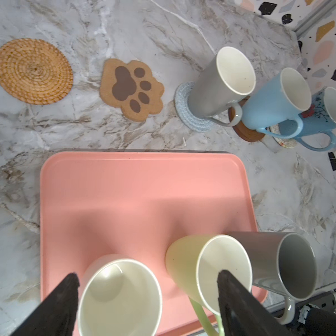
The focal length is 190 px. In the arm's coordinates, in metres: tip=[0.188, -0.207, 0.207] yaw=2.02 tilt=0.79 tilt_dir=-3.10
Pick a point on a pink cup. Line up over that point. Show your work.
Pink cup: pixel (120, 297)
Spot straight below the gripper: (106, 258)
Gap right in the picture ≈ 0.035 m
Gap up in the picture ≈ -0.058 m
Picture right, in the arm's axes = (cos(yaw), sin(yaw)) = (cos(2.02), sin(2.02)) = (-0.434, 0.901)
Picture up, in the arm's axes = (-sin(yaw), cos(yaw)) = (-0.901, -0.434)
Move = gap right × picture right + gap up × picture up = 0.035 × (-0.434, 0.901) + (-0.058) × (-0.901, -0.434) = (0.037, 0.057) m
Goal = tip + move = (0.188, -0.207) + (0.037, 0.057) = (0.225, -0.150) m
Length of the move = √(0.037² + 0.057²) = 0.068 m
Already lined up (within 0.02 m)? 0.068 ≥ 0.02, so no
